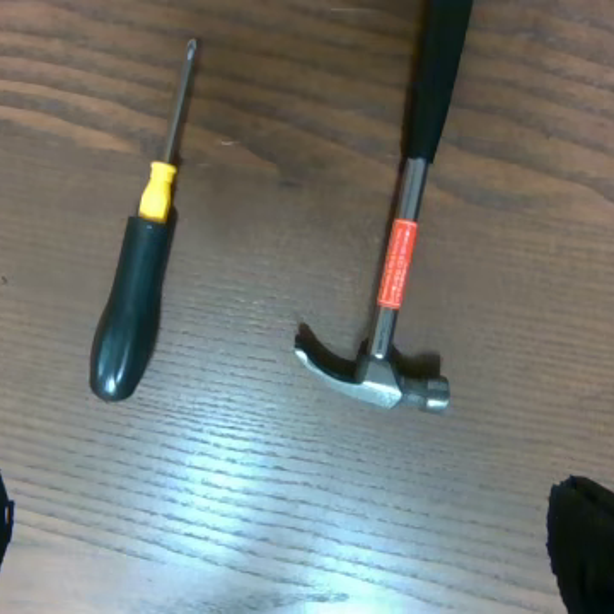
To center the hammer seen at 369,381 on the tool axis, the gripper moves 37 millimeters right and 54 millimeters down.
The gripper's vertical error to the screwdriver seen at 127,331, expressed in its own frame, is 35 millimeters down.
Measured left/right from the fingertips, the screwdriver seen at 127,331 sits 61 millimeters left.
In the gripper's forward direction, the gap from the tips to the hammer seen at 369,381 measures 119 millimeters.
